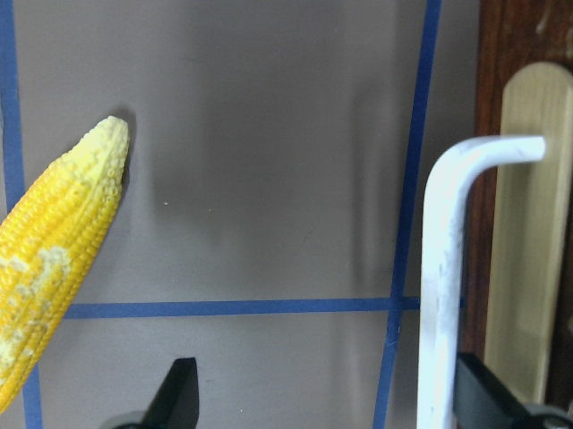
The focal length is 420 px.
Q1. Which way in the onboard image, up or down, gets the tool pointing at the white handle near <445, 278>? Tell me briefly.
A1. Up, toward the white handle near <445, 278>.

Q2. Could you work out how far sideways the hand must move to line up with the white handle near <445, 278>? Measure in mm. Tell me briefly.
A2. 39 millimeters right, roughly.

